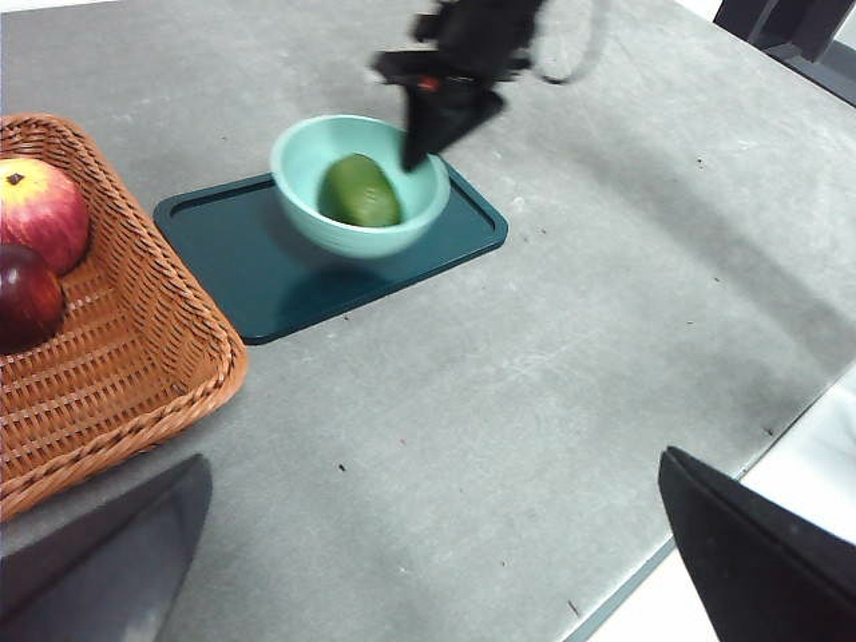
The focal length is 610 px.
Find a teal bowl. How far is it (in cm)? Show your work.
Position in the image: (300, 147)
Edges: (286, 130), (422, 237)
Span in pixels = √((422 − 286)² + (237 − 130)²) = 173 px
Physical span ≈ 12.7 cm
Depth = focal length × physical span / span in pixels = 610 × 12.7 / 173 = 44.8 cm
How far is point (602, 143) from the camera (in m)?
0.689
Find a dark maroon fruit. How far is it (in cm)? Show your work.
Position in the image: (23, 297)
Edges: (32, 250), (32, 345)
Span in pixels = 345 − 250 = 95 px
Physical span ≈ 5.8 cm
Depth = focal length × physical span / span in pixels = 610 × 5.8 / 95 = 37.2 cm
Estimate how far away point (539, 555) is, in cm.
36.7
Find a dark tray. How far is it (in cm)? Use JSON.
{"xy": [228, 256], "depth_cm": 47.4}
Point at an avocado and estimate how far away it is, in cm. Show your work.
Position in the image: (359, 191)
Edges: (318, 191), (393, 191)
Span in pixels = 393 − 318 = 75 px
Physical span ≈ 5.8 cm
Depth = focal length × physical span / span in pixels = 610 × 5.8 / 75 = 47.2 cm
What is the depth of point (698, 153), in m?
0.711
